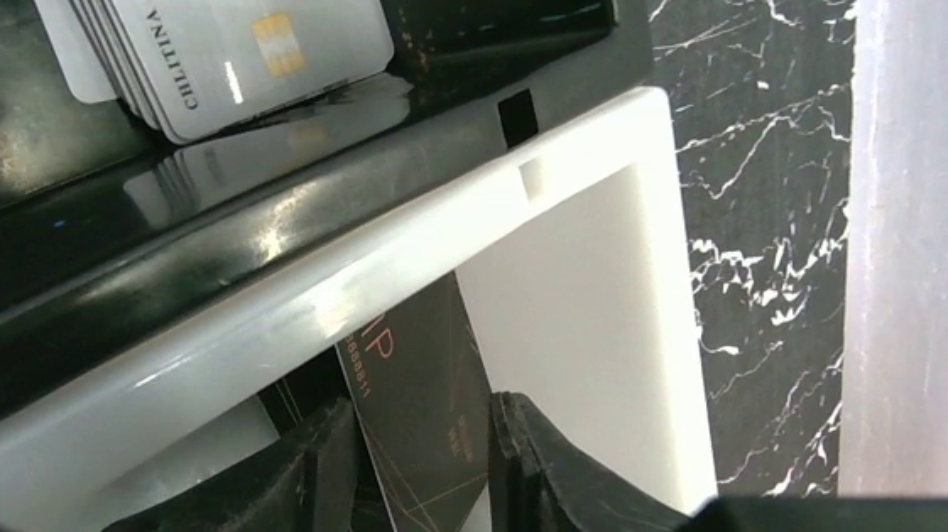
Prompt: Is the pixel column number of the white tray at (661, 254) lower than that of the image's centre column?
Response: No.

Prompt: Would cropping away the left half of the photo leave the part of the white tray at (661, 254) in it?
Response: Yes.

